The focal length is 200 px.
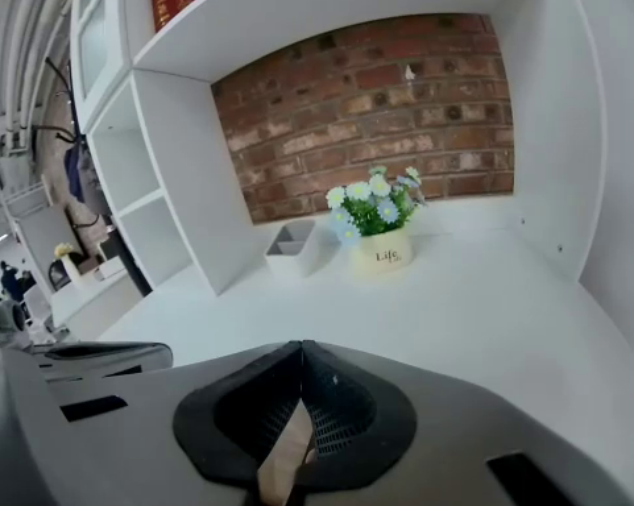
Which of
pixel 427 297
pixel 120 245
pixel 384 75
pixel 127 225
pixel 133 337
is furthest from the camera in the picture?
pixel 120 245

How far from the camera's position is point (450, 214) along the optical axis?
0.412 metres

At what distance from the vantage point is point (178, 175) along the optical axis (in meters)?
0.318

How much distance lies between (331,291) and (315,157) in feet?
1.171

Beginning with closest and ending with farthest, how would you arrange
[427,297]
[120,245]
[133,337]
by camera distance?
[427,297]
[133,337]
[120,245]

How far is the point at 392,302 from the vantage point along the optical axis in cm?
29.4

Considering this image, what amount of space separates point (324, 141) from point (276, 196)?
0.710ft

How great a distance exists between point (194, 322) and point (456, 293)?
1.528ft

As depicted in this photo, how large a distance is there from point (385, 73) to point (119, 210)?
0.750m

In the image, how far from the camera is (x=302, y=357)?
0.329ft

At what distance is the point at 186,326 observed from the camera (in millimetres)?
332

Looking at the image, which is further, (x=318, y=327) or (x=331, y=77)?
(x=331, y=77)

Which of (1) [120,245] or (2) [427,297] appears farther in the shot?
(1) [120,245]

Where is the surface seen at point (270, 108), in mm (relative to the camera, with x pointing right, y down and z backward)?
(-118, -388, -452)

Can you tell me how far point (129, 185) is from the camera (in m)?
0.400

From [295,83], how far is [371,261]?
1.538ft

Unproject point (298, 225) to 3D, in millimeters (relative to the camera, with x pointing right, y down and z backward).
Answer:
(-44, -66, -476)

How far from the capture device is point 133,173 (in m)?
0.409

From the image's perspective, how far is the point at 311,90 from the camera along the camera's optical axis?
410 millimetres

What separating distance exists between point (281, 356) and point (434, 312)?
0.810 ft

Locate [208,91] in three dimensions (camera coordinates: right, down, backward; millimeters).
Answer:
(-267, -411, -374)

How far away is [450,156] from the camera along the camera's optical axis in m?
0.414

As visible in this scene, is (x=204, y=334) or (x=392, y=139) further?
(x=392, y=139)
